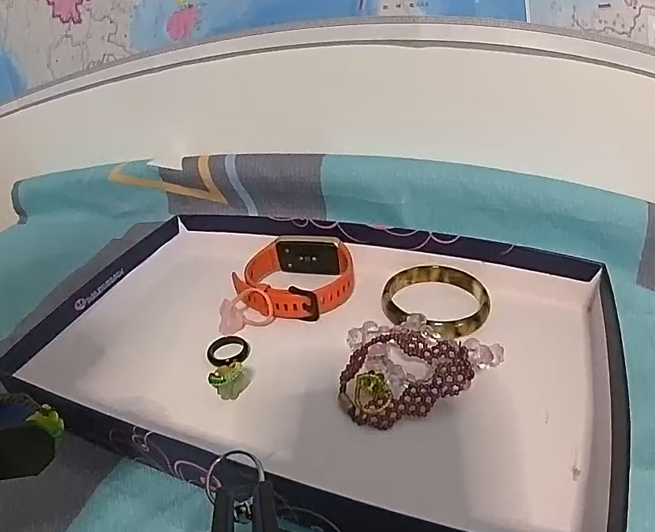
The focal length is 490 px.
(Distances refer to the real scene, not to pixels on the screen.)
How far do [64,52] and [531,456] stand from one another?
1.799ft

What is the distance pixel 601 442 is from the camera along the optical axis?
173 mm

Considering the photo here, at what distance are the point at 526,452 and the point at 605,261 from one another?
0.201 meters

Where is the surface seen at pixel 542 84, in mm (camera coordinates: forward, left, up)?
(305, -155, 136)

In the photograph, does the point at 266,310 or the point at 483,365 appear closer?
the point at 483,365

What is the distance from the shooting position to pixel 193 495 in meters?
0.174

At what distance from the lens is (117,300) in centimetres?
29.6

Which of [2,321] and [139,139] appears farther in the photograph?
[139,139]

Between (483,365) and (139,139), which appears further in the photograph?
(139,139)

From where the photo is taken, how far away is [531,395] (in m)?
0.208

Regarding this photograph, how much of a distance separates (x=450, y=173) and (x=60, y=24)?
16.45 inches

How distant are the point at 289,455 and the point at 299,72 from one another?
30.2 centimetres

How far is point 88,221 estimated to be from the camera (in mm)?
486

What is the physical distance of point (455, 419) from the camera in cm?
20.0

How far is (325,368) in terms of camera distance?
0.233 metres

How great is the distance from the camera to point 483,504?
161mm

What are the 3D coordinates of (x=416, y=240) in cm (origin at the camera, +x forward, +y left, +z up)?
(29.4, -5.5, 1.7)

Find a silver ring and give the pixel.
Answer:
(233, 474)
